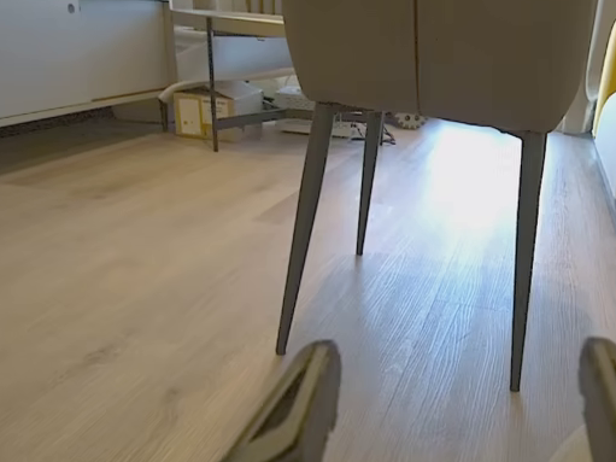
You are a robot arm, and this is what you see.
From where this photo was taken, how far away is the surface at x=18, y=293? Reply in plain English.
From the viewpoint of this photo, the surface at x=18, y=293 is 120.9 centimeters away.
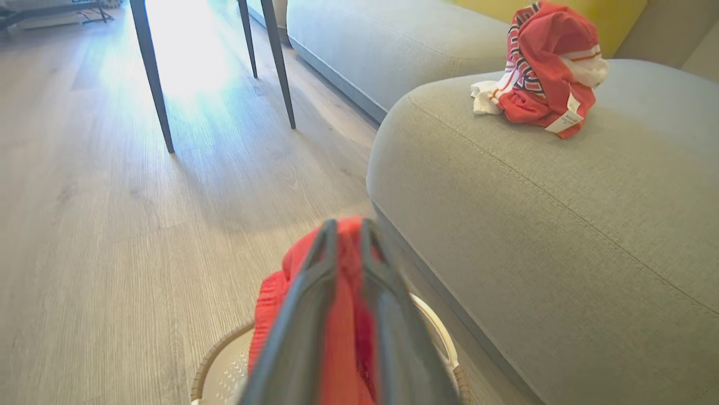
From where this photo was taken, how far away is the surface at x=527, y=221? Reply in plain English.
From the viewpoint of this photo, the surface at x=527, y=221 is 31.3 centimeters away.
